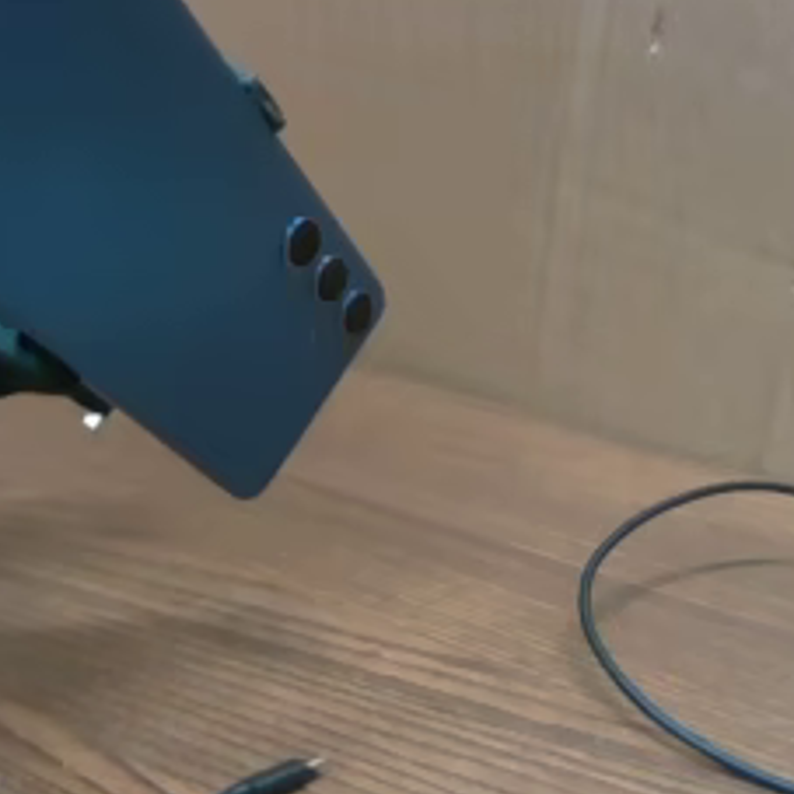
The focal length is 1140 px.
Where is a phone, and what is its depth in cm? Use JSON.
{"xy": [40, 131], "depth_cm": 22.6}
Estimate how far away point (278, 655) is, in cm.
43.9
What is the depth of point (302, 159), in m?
0.72
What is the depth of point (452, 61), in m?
0.64
